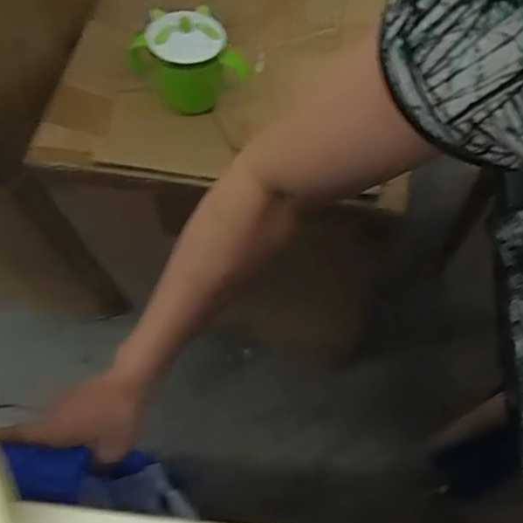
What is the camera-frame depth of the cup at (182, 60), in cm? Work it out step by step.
Edge pixels: (150, 14), (221, 92)
True span parallel to the image plane ≈ 11.0 cm
Apparent span = sqrt((221 - 150)^2 + (92 - 14)^2) = 105 px
Focal length ≈ 530 px
Depth = focal length * true span / apparent span = 530 * 11.0 / 105 = 55.5 cm
